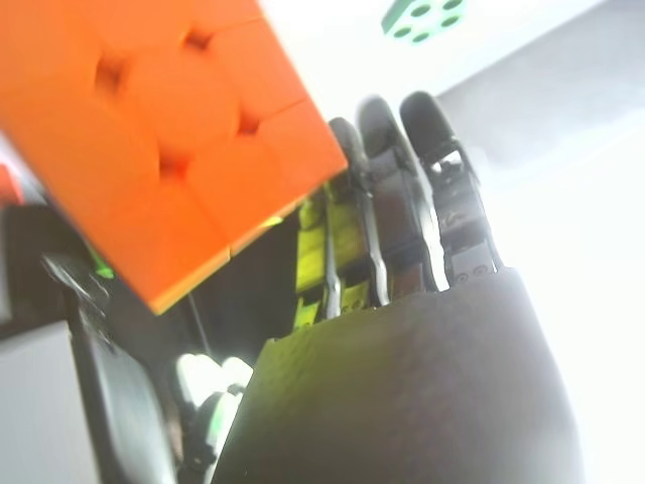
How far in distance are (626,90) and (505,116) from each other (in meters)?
0.106

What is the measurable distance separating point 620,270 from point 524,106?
0.629 feet

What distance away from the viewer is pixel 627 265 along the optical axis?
1.017ft

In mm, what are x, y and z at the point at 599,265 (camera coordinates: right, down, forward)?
(248, 8, 322)

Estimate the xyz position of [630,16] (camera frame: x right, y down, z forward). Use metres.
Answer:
(0.260, -0.220, 0.291)

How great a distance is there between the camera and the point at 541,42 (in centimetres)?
33.6

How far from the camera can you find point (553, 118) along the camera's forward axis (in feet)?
1.107

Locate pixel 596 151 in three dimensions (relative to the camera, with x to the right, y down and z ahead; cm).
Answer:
(24.3, -10.3, 31.8)

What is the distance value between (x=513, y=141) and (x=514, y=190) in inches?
2.06

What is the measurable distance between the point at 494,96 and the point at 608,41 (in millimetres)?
107

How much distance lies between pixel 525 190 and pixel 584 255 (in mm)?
88

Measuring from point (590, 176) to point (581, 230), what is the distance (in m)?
0.053

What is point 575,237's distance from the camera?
0.333 meters

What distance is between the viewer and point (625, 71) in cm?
29.9

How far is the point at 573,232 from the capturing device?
33.4cm

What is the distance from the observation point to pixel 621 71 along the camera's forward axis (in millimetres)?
301

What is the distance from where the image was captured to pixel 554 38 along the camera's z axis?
1.079 ft

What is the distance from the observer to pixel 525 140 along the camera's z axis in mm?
354
